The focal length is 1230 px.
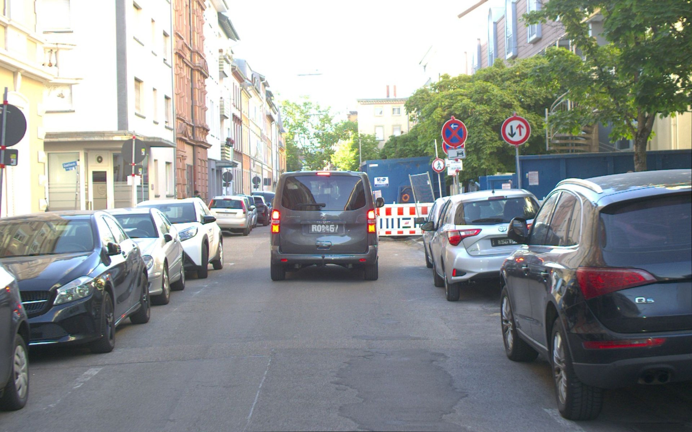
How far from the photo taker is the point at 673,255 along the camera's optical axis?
7.77 m

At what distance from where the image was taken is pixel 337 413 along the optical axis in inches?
343

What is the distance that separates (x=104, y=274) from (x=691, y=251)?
6.37 m

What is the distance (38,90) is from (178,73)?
25.8m

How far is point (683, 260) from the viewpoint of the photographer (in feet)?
25.6

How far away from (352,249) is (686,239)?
1125 centimetres

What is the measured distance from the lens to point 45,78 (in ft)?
90.0

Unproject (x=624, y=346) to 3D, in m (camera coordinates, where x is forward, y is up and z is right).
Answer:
(7.78, -0.85, 1.77)

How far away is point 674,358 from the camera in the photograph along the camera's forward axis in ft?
25.5

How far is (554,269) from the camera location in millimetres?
9036

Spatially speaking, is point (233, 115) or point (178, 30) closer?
point (178, 30)

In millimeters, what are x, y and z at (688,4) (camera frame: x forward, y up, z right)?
(14986, 2494, 4179)

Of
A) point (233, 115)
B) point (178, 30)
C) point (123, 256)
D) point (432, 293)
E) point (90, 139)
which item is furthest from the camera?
point (233, 115)

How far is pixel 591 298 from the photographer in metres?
7.86

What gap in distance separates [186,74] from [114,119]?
12.9 m

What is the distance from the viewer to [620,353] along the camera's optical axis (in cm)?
776

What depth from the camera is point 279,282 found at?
68.9 feet

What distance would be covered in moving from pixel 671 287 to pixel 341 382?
3306mm

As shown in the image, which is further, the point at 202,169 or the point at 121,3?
the point at 202,169

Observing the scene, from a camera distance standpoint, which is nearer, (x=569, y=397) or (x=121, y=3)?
(x=569, y=397)

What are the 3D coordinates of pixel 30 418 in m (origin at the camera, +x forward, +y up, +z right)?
(9.06, -1.51, -2.30)

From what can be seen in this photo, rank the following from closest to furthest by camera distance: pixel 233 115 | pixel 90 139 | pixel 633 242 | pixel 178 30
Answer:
pixel 633 242 < pixel 90 139 < pixel 178 30 < pixel 233 115

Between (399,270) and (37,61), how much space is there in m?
9.21
